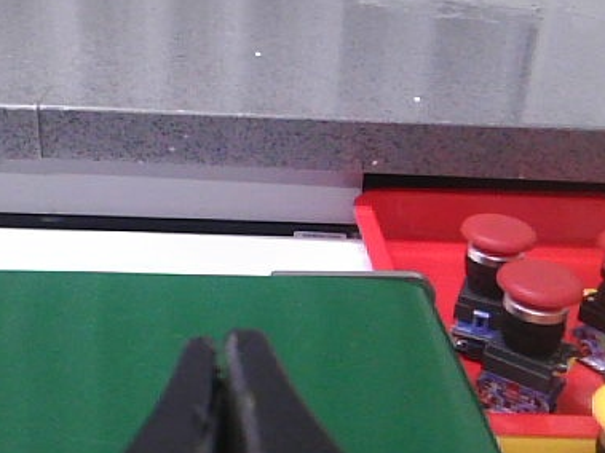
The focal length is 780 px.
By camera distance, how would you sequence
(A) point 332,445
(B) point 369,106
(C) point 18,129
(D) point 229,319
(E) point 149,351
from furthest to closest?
(B) point 369,106
(C) point 18,129
(D) point 229,319
(E) point 149,351
(A) point 332,445

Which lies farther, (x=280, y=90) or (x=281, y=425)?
(x=280, y=90)

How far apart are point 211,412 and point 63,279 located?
11.46 inches

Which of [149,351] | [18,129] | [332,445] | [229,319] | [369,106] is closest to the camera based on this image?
[332,445]

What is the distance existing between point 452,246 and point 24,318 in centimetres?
32.7

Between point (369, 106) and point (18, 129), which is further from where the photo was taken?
point (369, 106)

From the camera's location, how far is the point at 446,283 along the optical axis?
52.6cm

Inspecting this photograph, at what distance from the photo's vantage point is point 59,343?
12.65 inches

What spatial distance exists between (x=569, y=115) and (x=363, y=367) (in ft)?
1.004

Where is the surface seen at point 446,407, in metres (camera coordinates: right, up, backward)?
(0.053, -0.068, -0.309)

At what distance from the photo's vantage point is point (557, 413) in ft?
1.362

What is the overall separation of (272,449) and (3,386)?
0.241 m

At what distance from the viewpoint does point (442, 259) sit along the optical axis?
554 millimetres

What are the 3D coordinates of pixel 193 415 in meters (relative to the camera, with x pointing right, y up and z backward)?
(-0.012, -0.021, -0.090)

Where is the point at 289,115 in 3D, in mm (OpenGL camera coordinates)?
(-8, 73, -518)

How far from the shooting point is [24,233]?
542 millimetres

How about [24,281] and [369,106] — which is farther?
[369,106]

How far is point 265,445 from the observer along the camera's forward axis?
0.278ft

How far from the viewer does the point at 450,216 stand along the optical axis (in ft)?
1.853

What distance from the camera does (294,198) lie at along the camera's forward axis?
56.3 centimetres

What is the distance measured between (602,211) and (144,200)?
1.044 ft

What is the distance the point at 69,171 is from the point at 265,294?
23.4 centimetres

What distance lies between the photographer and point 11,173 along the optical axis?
0.536 metres
